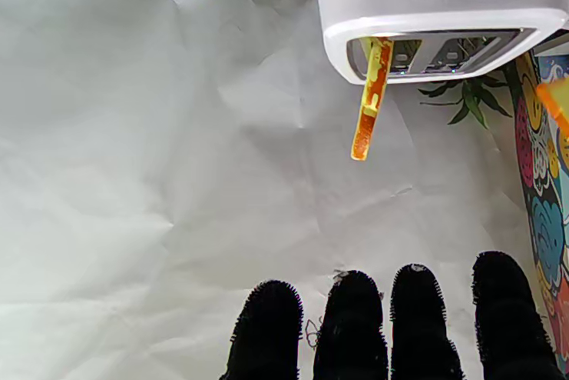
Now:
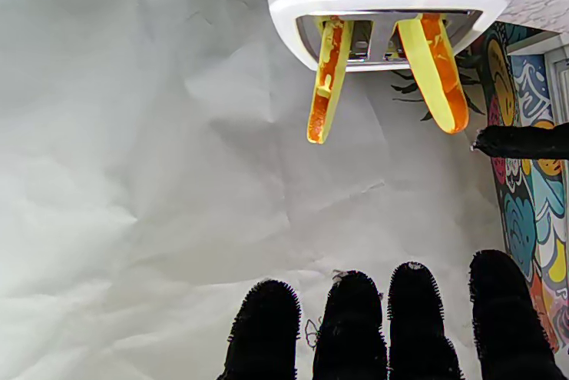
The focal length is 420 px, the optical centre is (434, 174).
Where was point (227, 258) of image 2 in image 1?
[259, 264]
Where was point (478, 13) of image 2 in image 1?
[531, 30]
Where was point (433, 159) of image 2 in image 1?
[460, 163]
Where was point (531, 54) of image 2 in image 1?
[559, 54]
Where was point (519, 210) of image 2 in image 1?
[547, 213]
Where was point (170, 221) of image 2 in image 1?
[204, 227]
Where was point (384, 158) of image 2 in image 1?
[411, 163]
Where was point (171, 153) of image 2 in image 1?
[205, 160]
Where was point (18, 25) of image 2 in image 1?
[60, 38]
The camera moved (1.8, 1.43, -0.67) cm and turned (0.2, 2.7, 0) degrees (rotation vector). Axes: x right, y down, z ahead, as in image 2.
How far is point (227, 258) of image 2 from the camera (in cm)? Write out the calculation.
In image 1: (259, 264)
Lens distortion: small
Corrected for the turn = (259, 264) rotated by (-0.2, -2.7, 0) degrees = (235, 267)
Disparity in y = 267 - 258 = 9 px, too small to triangulate
Depth by eye ≈ 79.3 cm
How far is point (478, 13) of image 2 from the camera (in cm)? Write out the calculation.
In image 1: (531, 30)
Lens distortion: small
Corrected for the turn = (531, 30) rotated by (-0.2, -2.7, 0) degrees = (510, 33)
Disparity in x = 510 - 478 = 32 px
Pixels from centre = 510 - 434 = 76 px
Depth = (focal length * move right - pixels from centre * move ahead) / disparity = (420 * 1.8 - 76 * (-0.67)) / 32 = (756 - (-50.92)) / 32 = 806.92 / 32 = 25.2 cm
